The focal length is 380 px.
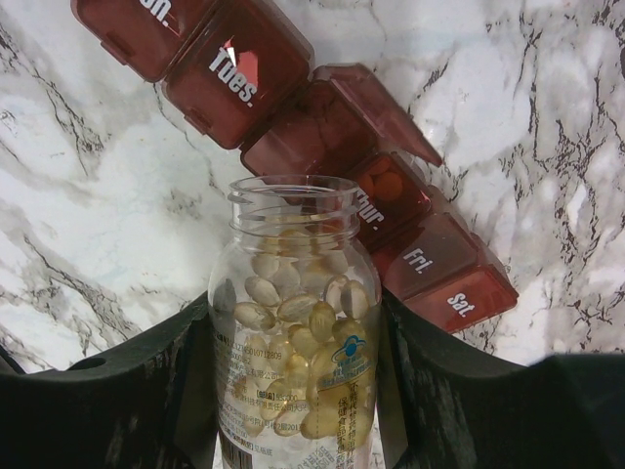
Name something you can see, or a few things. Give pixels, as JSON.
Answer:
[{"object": "small clear uncapped bottle", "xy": [293, 244]}]

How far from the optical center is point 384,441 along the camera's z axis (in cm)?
10.4

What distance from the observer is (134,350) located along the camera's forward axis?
8.1 cm

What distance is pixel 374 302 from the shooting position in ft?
0.351

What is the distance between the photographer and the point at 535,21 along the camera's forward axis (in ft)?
0.377

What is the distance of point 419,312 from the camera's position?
0.153 meters

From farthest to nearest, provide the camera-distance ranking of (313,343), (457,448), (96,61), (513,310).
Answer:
1. (513,310)
2. (96,61)
3. (313,343)
4. (457,448)

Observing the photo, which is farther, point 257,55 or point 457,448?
point 257,55

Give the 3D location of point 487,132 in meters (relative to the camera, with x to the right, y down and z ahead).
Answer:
(0.061, -0.037, 0.135)

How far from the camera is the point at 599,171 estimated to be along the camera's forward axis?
14.0 centimetres

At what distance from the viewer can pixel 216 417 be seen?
0.109 m

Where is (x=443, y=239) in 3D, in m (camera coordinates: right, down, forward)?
(0.045, 0.001, 0.133)

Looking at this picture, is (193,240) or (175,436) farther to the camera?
(193,240)

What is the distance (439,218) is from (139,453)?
0.106 m

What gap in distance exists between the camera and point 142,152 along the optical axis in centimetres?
14.8

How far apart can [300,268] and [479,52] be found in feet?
0.295

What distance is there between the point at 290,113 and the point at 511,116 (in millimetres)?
77

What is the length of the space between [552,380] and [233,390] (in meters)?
0.081
